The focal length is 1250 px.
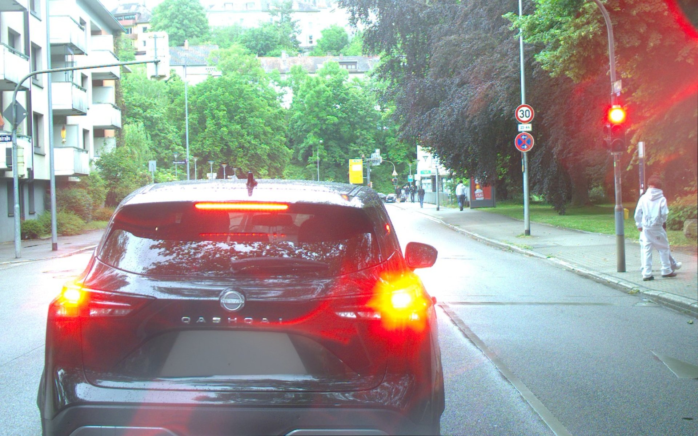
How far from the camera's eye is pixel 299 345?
513 cm

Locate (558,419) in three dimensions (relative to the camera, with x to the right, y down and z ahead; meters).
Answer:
(1.46, 1.41, 8.59)

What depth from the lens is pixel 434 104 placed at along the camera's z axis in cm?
5948

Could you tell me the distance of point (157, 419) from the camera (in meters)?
5.04

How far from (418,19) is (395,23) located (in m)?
1.48

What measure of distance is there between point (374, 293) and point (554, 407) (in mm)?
4323

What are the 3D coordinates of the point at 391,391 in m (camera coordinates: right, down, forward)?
(0.18, 0.72, 5.09)

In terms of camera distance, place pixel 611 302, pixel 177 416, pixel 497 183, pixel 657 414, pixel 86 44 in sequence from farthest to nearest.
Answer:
pixel 497 183, pixel 86 44, pixel 611 302, pixel 657 414, pixel 177 416

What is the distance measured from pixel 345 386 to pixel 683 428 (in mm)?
4093

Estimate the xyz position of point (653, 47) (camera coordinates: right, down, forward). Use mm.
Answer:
(8607, -4633, 34893)

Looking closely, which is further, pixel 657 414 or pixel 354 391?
pixel 657 414

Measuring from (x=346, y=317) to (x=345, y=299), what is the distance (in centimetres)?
12

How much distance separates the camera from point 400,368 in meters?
5.22

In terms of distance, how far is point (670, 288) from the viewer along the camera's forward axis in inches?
773

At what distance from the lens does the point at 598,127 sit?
171 ft

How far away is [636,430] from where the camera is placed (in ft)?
27.2

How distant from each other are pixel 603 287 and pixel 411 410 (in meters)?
16.2

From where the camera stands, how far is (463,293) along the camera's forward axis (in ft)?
64.7

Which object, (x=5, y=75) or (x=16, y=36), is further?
(x=16, y=36)

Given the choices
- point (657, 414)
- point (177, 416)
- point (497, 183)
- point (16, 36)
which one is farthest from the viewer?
point (497, 183)

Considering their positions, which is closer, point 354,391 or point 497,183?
point 354,391

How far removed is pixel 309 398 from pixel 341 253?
64cm

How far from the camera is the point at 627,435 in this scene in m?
8.15
